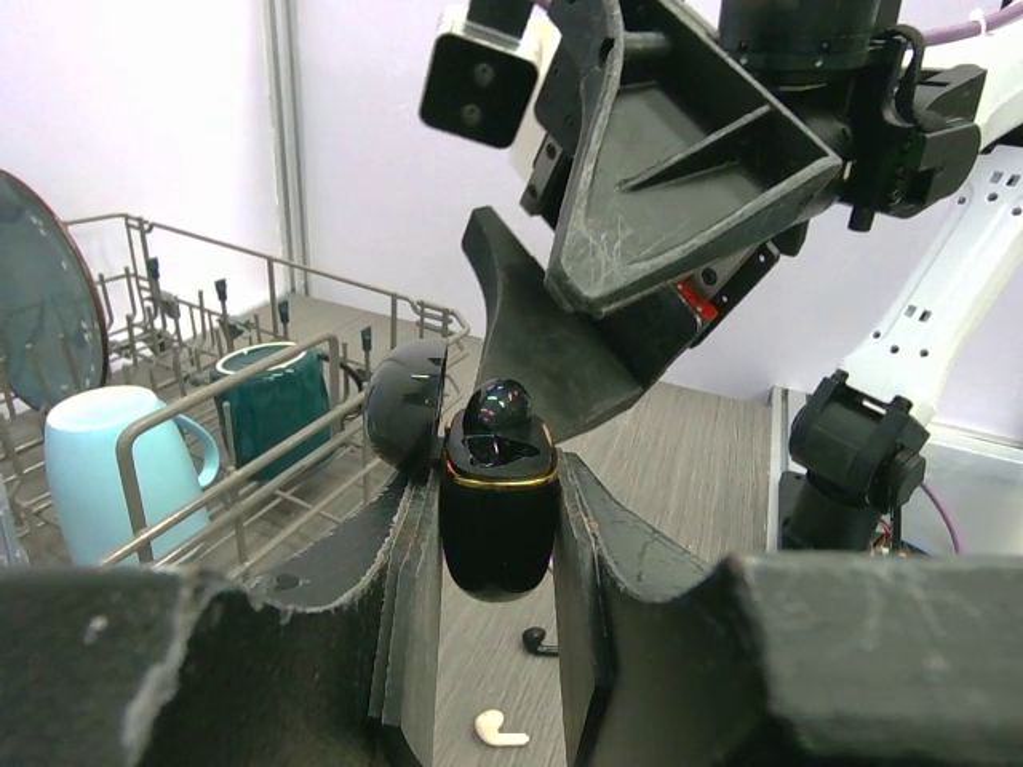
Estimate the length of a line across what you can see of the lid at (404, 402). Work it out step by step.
Physical span ≈ 1.5 cm
Edges: (364, 398), (440, 407)
Apparent span = √((440 - 364)² + (407 - 398)²) = 77 px
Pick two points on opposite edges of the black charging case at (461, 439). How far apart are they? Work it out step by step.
Physical span ≈ 5.4 cm
Edges: (403, 346), (544, 574)
Apparent span = √((544 - 403)² + (574 - 346)²) = 268 px
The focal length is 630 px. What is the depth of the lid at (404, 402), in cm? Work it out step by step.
Distance = focal length · physical span / apparent span = 630 · 1.5 / 77 = 12.3 cm
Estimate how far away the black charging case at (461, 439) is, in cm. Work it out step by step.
Distance = focal length · physical span / apparent span = 630 · 5.4 / 268 = 12.7 cm
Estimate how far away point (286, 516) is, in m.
0.507
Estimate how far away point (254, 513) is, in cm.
50.0
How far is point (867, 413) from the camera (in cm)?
44.9
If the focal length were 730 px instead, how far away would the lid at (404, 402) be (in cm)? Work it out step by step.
Distance = focal length · physical span / apparent span = 730 · 1.5 / 77 = 14.2 cm
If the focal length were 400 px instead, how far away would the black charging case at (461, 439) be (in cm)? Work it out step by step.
Distance = focal length · physical span / apparent span = 400 · 5.4 / 268 = 8.1 cm
